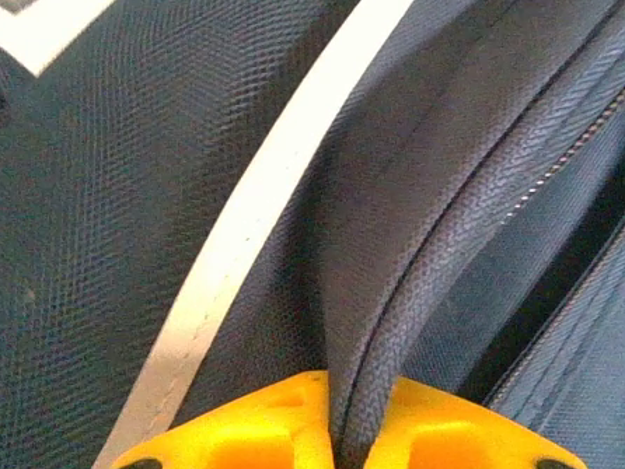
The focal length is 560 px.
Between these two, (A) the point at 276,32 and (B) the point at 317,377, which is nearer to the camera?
(B) the point at 317,377

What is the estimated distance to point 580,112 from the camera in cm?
7.7

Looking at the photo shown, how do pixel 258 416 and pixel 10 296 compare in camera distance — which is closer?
pixel 258 416

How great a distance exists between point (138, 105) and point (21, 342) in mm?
56

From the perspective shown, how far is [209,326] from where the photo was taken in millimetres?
104

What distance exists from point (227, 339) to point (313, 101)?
0.155ft

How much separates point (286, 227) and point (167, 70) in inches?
1.98

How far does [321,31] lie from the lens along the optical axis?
0.394ft

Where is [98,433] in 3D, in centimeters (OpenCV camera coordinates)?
(-4.2, 3.9, 11.2)

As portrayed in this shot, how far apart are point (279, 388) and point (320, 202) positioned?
35 mm

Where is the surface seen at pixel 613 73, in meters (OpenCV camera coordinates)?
(0.044, -0.024, 0.078)

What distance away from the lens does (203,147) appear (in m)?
0.12

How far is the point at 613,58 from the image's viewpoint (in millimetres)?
78

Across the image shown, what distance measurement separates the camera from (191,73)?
123mm

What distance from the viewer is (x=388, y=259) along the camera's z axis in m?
0.08

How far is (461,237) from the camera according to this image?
74 mm

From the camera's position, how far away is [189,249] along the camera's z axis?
11.4 centimetres

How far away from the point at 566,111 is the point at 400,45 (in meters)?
0.04

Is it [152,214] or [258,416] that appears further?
[152,214]

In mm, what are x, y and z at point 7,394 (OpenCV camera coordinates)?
(-61, 32, 115)

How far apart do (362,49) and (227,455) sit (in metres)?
0.07
